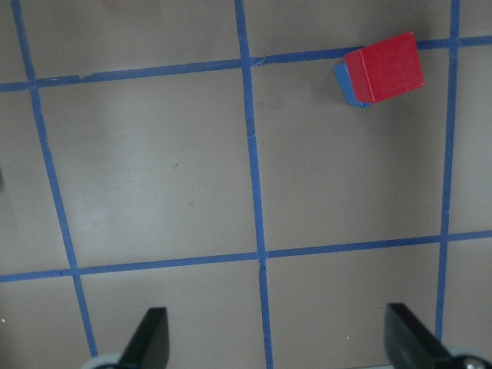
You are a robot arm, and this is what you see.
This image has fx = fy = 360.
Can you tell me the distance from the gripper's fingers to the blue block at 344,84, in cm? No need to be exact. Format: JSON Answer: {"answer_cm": 30}
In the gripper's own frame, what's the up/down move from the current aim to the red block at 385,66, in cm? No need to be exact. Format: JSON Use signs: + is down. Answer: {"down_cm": -15}
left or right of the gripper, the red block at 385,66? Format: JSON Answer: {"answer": "right"}
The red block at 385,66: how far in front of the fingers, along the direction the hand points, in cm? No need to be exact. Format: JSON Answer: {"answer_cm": 18}
